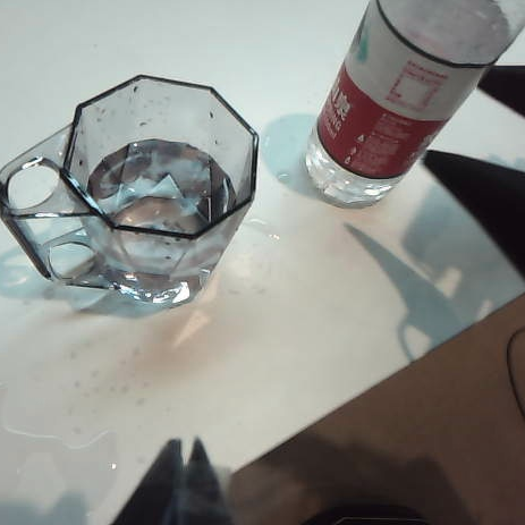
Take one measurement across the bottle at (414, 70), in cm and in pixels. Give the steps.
Actual size: about 6.2 cm
Opposite edges: (359, 26), (459, 106)
Apparent size = sqrt((459 - 359)^2 + (106 - 26)^2) = 128 px
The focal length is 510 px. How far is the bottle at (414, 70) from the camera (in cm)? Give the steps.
Distance = focal length * actual size / apparent size = 510 * 6.2 / 128 = 24.7 cm
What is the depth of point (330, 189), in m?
0.329
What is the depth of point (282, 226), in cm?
32.3
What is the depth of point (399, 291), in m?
0.315
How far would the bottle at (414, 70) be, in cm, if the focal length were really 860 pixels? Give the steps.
Distance = focal length * actual size / apparent size = 860 * 6.2 / 128 = 41.7 cm
